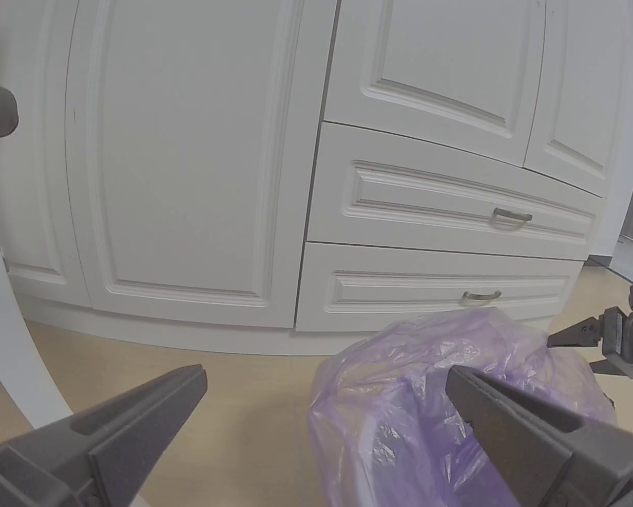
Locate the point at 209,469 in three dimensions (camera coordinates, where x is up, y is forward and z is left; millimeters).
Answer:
(-304, 300, 152)

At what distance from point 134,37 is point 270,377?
60.0cm

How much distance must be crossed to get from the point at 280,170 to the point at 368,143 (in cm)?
13.6

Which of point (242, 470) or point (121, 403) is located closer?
point (121, 403)

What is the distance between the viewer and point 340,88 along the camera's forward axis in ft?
1.077

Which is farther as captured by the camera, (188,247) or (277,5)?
(188,247)

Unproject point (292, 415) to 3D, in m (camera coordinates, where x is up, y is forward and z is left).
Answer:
(-0.272, 0.408, 0.041)

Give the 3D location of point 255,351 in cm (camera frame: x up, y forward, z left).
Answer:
(-19.8, 51.5, 12.4)

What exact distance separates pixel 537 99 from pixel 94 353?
99.7cm

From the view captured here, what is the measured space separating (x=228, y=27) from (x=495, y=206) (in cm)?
53.2

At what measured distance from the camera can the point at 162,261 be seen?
40.4 centimetres

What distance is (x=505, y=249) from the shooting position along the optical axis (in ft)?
1.581

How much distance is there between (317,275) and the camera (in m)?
0.450

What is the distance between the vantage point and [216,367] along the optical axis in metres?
0.476

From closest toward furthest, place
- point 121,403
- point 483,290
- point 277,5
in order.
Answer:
point 121,403 < point 277,5 < point 483,290

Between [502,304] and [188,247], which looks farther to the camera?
[502,304]

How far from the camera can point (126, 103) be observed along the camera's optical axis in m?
0.296

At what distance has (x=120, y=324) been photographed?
0.453m

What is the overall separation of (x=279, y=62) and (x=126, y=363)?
579mm

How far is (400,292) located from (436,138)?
0.927 ft

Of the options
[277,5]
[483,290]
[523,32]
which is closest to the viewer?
[277,5]

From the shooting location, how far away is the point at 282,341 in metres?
0.511

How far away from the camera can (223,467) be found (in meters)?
0.306
